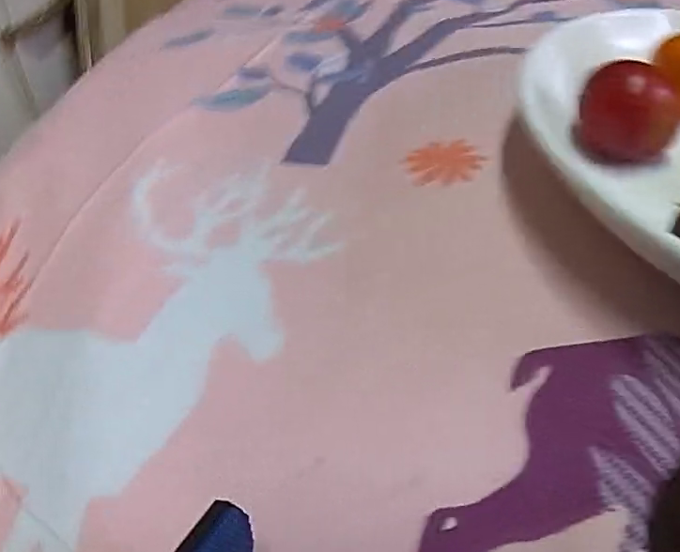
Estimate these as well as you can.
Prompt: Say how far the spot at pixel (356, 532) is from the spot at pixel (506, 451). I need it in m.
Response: 0.044m

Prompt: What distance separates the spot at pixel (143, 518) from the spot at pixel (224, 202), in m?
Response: 0.135m

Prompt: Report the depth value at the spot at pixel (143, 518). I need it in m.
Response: 0.142m

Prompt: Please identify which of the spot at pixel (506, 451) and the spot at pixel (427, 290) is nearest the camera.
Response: the spot at pixel (506, 451)

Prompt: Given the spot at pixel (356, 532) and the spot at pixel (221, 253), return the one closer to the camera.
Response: the spot at pixel (356, 532)

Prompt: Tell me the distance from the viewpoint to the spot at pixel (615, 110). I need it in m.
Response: 0.185m

